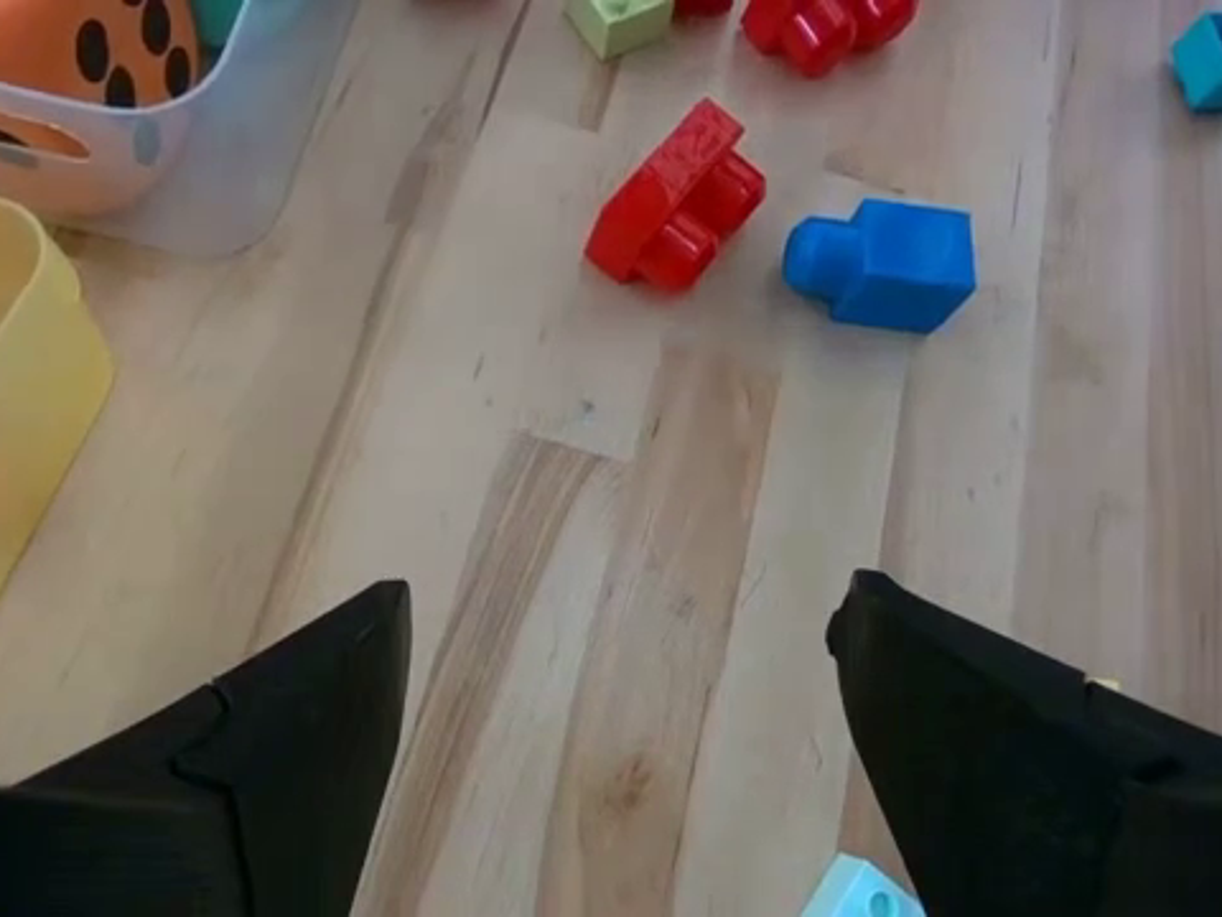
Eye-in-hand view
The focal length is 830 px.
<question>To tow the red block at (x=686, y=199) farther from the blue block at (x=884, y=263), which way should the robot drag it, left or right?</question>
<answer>Left</answer>
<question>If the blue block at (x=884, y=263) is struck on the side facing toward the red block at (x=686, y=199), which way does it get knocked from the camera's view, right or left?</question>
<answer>Right</answer>
